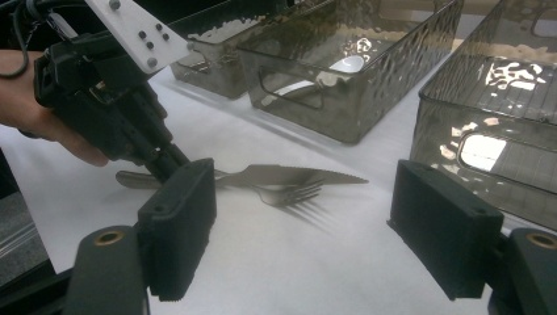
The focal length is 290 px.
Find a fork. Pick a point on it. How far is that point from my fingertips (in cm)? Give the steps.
Where the fingertips would meet: pixel (300, 174), depth: about 11.2 cm
Fork: pixel (283, 197), depth: about 24.3 cm
Forward = object depth - fingertip depth = 24.3 - 11.2 = 13.1 cm
Right of the fingertips: about -0.5 cm
Down from the fingertips: about 2.7 cm
Straight-line distance = sqrt(forward^2 + right^2 + down^2) = sqrt(13.1^2 + (-0.5)^2 + 2.7^2) = 13.4 cm
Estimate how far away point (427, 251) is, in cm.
8.2
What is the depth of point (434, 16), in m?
0.30
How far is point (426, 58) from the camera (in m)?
0.34
